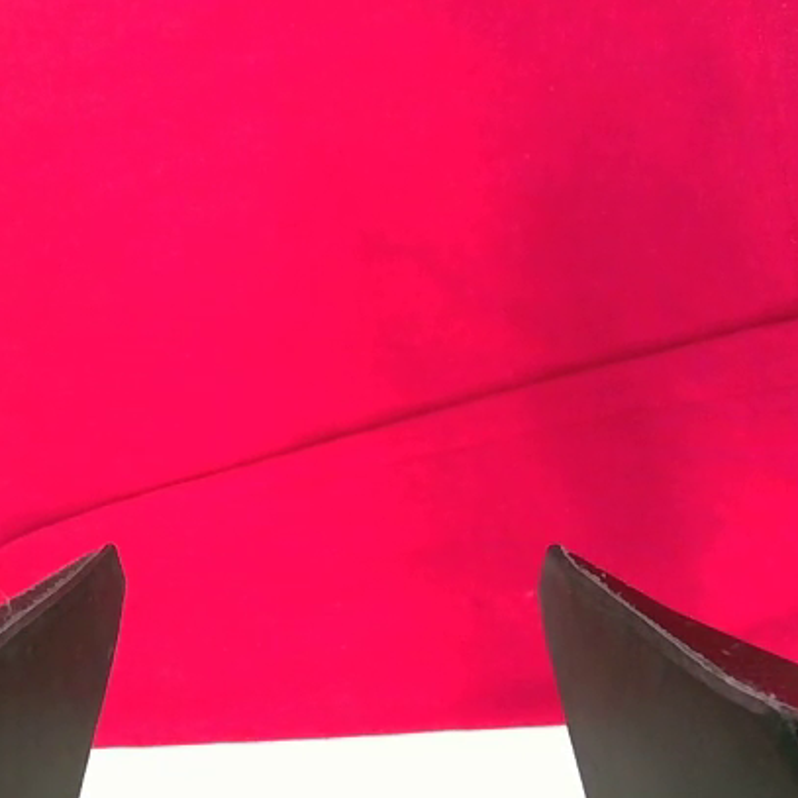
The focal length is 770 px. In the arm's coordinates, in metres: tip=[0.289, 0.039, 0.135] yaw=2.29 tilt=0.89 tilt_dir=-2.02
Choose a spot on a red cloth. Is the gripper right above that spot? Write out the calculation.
Red cloth: at (138, 248)
Where the gripper would land: (486, 501)
Offset right in the image ~ -0.140 m
Offset up in the image ~ 0.097 m
Image right, in the arm's axes = (cos(yaw), sin(yaw)) = (cos(2.29), sin(2.29)) = (-0.659, 0.752)
Image up, in the arm's axes = (-sin(yaw), cos(yaw)) = (-0.752, -0.659)
Move = offset right * image right + offset up * image up = -0.140 * (-0.659, 0.752) + 0.097 * (-0.752, -0.659) = (0.019, -0.169) m
Target = tip + move = (0.289, 0.039) + (0.019, -0.169) = (0.308, -0.130) m
Length of the move = sqrt(0.019**2 + (-0.169)**2) = 0.170 m
Lined up (within 0.02 m)? 0.170 >= 0.02, so no
